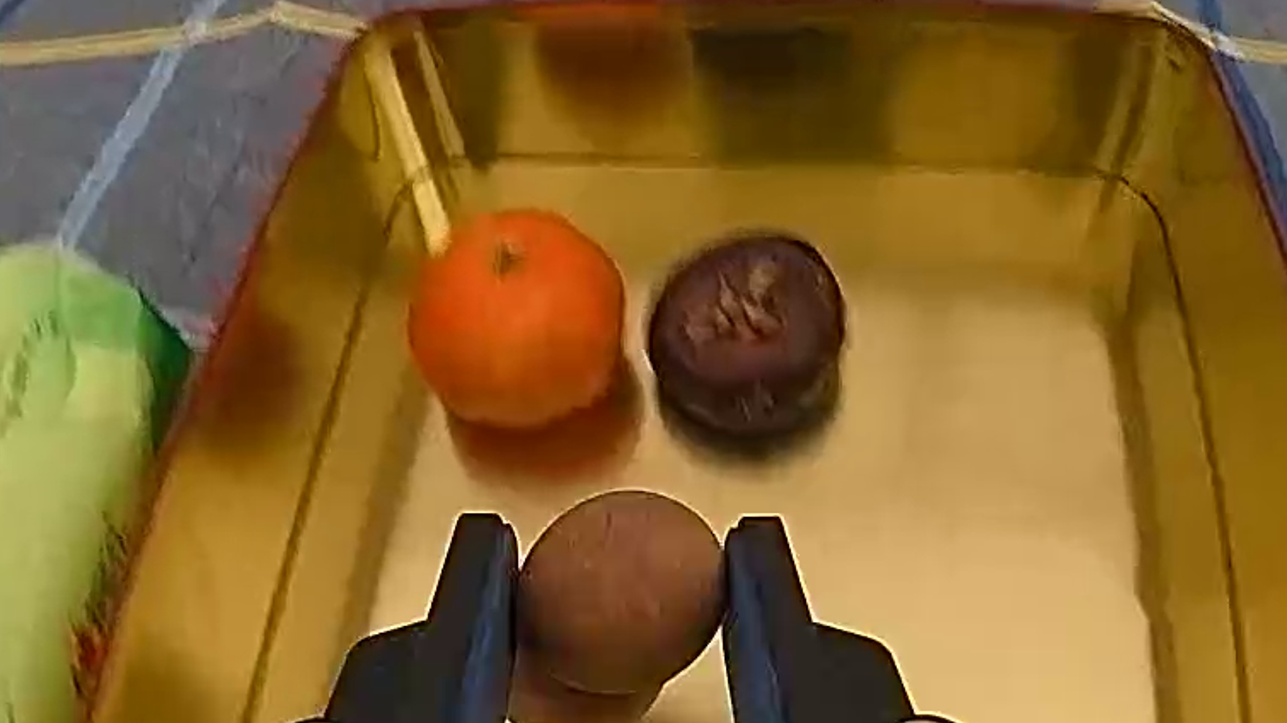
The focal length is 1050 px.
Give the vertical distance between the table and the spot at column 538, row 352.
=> approx. 2.7 centimetres
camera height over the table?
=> approx. 17.4 centimetres
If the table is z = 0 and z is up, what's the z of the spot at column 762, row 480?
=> approx. 0.0 centimetres
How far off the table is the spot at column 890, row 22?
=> approx. 4.4 centimetres
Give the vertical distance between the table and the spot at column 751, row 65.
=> approx. 3.2 centimetres
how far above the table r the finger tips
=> approx. 5.2 centimetres
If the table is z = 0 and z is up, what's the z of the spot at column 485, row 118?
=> approx. 2.1 centimetres
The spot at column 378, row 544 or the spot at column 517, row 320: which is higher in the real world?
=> the spot at column 517, row 320
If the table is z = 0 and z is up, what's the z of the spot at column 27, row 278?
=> approx. 4.9 centimetres
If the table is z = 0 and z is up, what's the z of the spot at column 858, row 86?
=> approx. 2.7 centimetres
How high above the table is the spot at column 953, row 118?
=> approx. 1.8 centimetres
